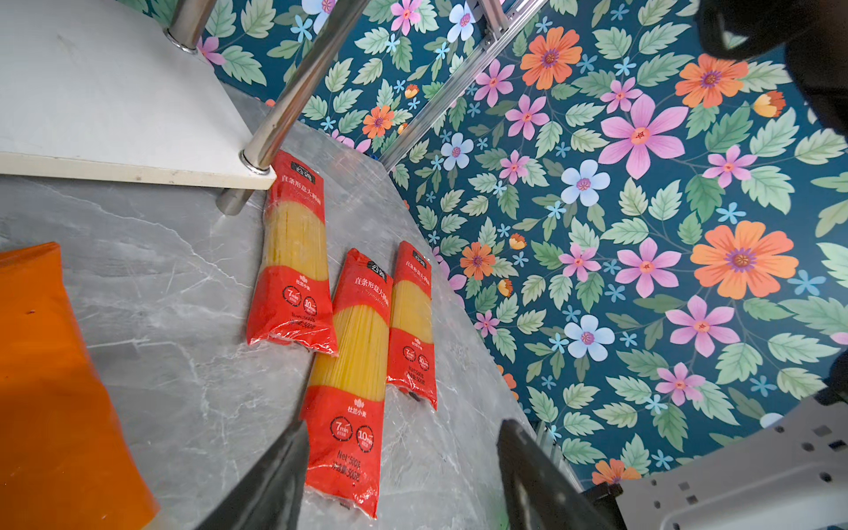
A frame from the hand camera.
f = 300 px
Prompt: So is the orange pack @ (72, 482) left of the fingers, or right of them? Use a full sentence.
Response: In this image, the orange pack @ (72, 482) sits on the gripper's left.

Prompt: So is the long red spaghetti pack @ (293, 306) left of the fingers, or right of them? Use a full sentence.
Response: In this image, the long red spaghetti pack @ (293, 306) sits on the gripper's left.

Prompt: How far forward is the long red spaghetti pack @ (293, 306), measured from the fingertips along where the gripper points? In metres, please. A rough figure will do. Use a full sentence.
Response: The long red spaghetti pack @ (293, 306) lies ahead of the gripper tips, along the gripper axis, by 0.18m.

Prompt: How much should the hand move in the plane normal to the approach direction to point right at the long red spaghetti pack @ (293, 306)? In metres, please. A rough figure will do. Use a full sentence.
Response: In the end effector's frame, pointing the fingers straight at the long red spaghetti pack @ (293, 306) calls for a shift of 0.11m left and 0.07m down.

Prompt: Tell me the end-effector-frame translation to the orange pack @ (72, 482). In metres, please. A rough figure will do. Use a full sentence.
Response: The fingertips will meet the orange pack @ (72, 482) after a gripper-frame move of 0.14m left, 0.05m down and 0.02m forward.

